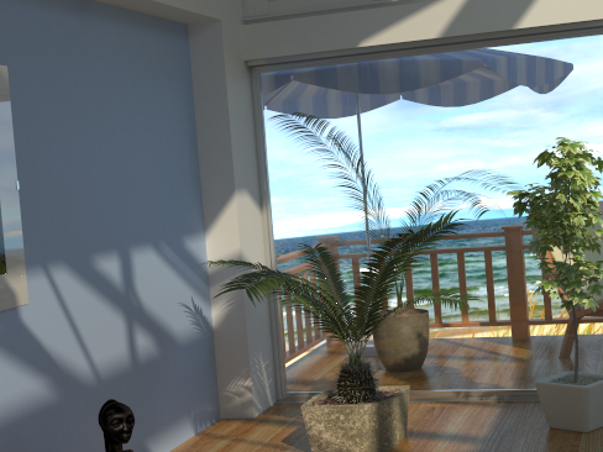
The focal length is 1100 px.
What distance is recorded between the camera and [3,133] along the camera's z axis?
4202 mm

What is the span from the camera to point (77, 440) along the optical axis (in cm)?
462

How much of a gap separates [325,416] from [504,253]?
1521 mm

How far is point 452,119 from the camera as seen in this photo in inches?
238

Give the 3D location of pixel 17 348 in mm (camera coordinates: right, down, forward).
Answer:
(-1098, 476, 4229)

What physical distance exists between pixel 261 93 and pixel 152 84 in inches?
38.6

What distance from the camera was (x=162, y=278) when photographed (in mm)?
5519

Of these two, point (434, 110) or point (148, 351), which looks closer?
point (148, 351)

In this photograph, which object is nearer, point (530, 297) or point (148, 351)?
point (148, 351)

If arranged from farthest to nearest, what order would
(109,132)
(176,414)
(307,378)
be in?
1. (307,378)
2. (176,414)
3. (109,132)

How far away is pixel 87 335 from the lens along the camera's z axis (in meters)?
4.75

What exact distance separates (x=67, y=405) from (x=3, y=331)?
566 mm

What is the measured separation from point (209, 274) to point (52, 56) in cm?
186

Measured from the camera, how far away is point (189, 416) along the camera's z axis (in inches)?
226

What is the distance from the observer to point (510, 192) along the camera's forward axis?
5.40m

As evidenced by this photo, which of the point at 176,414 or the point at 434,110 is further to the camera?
the point at 434,110

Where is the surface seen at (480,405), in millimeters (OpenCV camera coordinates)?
(965, 972, 5957)

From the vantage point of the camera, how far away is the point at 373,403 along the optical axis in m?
5.12

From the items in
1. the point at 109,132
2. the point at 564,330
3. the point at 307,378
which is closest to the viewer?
the point at 109,132

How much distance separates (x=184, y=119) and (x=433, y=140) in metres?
1.38

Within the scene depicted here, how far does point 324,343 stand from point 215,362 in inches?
26.2

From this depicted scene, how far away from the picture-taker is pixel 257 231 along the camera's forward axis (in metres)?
6.31

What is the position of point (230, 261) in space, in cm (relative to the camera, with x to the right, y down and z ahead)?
(-36, 18, 549)
